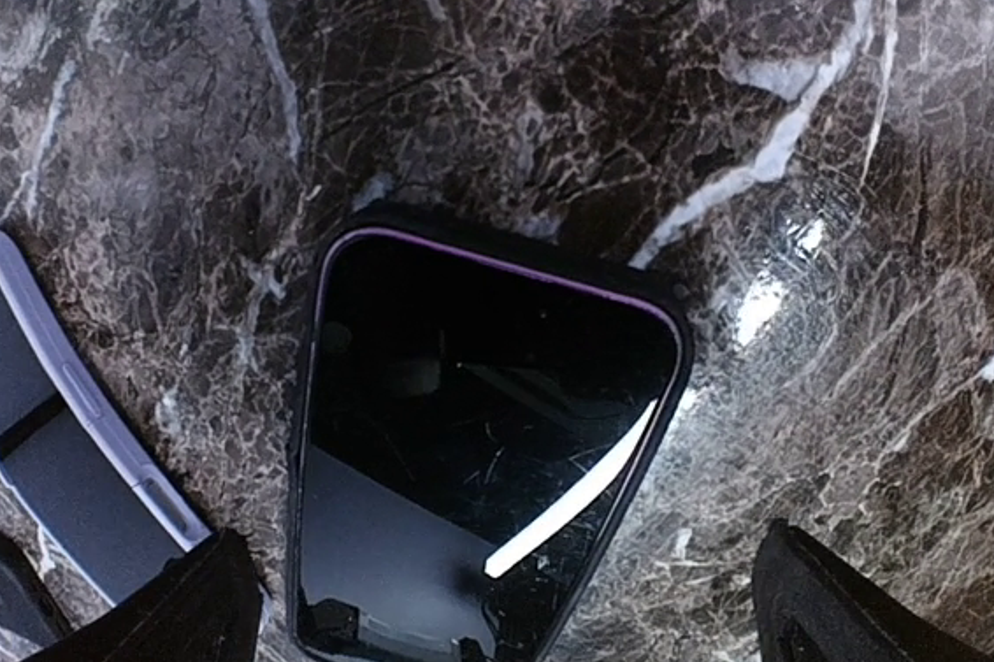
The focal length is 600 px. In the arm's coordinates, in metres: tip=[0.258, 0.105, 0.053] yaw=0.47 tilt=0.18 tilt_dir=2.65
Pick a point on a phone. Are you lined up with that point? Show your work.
Phone: at (492, 380)
Where the gripper would land: (521, 472)
Gap right in the image: about -0.006 m
Gap up in the image: about 0.022 m
Image right, in the arm's axes = (cos(yaw), sin(yaw)) = (cos(0.47), sin(0.47)) = (0.892, 0.453)
Image up, in the arm's axes = (-sin(yaw), cos(yaw)) = (-0.453, 0.892)
Move = gap right * image right + gap up * image up = -0.006 * (0.892, 0.453) + 0.022 * (-0.453, 0.892) = (-0.015, 0.017) m
Goal = tip + move = (0.258, 0.105) + (-0.015, 0.017) = (0.243, 0.122) m
Distance to move = sqrt((-0.015)^2 + 0.017^2) = 0.023 m
Lined up (within 0.02 m)? 0.023 >= 0.02, so no
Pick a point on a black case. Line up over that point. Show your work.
Black case: at (434, 225)
Where the gripper would land: (521, 472)
Gap right in the image: about -0.016 m
Gap up in the image: about 0.052 m
Image right, in the arm's axes = (cos(yaw), sin(yaw)) = (cos(0.47), sin(0.47)) = (0.892, 0.453)
Image up, in the arm's axes = (-sin(yaw), cos(yaw)) = (-0.453, 0.892)
Move = gap right * image right + gap up * image up = -0.016 * (0.892, 0.453) + 0.052 * (-0.453, 0.892) = (-0.038, 0.039) m
Goal = tip + move = (0.258, 0.105) + (-0.038, 0.039) = (0.220, 0.144) m
Distance to move = sqrt((-0.038)^2 + 0.039^2) = 0.054 m
Already lined up (within 0.02 m)? 0.054 >= 0.02, so no
